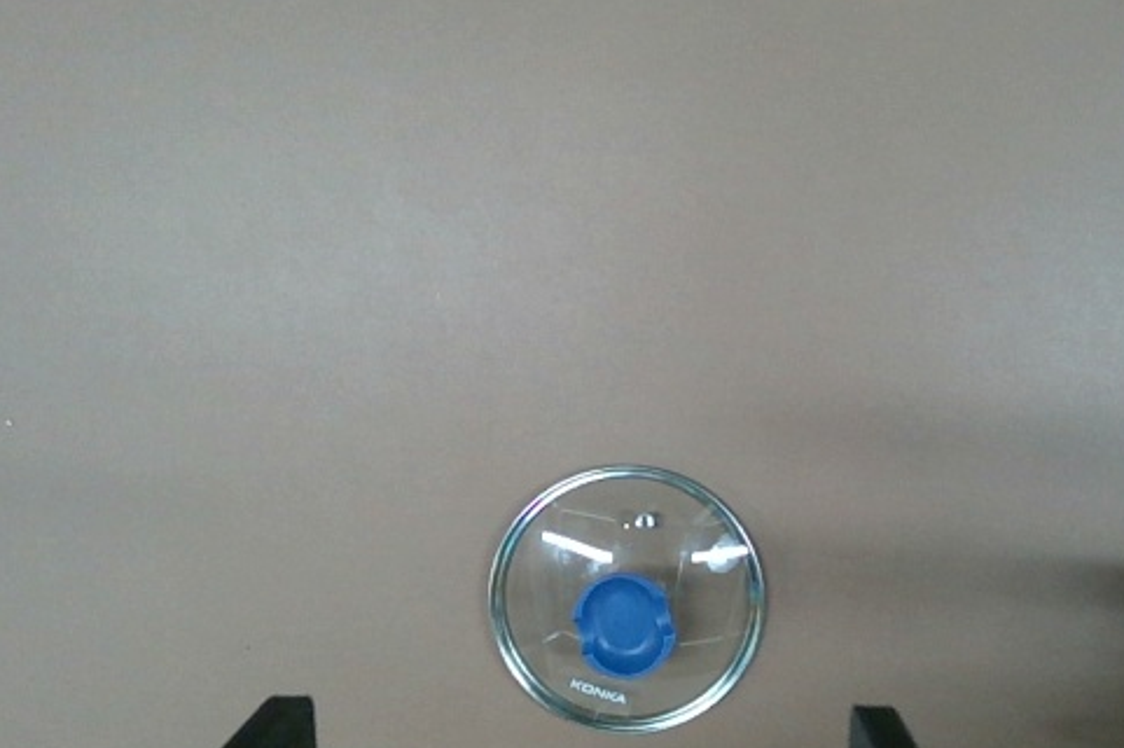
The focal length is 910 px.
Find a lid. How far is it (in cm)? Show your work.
Location: (625, 597)
Opposite edges: (491, 598), (762, 598)
Span in the image = 762 - 491 = 271 px
True span ~ 17.1 cm
Distance from the camera = focal length * true span / span in the image = 910 * 17.1 / 271 = 57.4 cm
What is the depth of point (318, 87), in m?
0.55
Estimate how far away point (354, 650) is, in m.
0.58
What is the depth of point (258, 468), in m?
0.57
